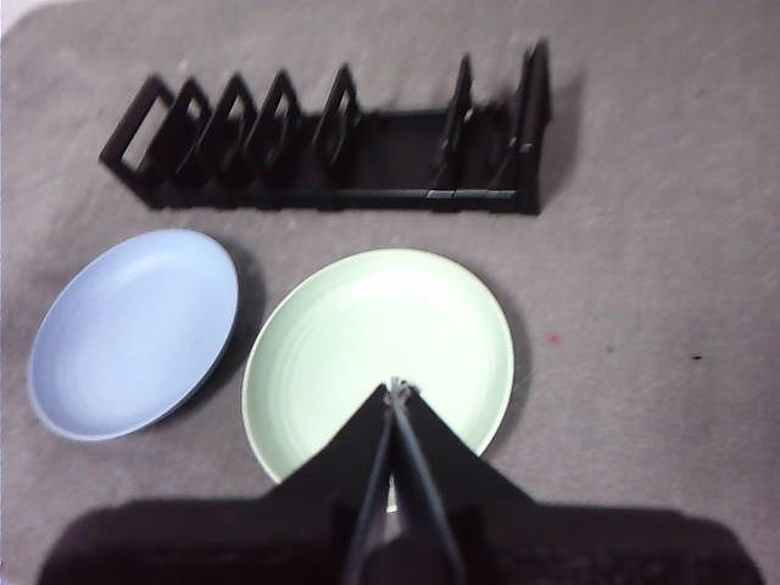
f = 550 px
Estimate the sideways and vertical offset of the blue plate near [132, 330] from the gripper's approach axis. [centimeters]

24.2 centimeters to the left, 14.3 centimeters down

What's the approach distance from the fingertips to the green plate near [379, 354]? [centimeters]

26.4 centimeters

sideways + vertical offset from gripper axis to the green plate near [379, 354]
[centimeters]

1.5 centimeters to the left, 12.8 centimeters down

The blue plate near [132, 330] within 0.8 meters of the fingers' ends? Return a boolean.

true

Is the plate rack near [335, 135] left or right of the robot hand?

left

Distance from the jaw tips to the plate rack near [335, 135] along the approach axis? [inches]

17.2 inches

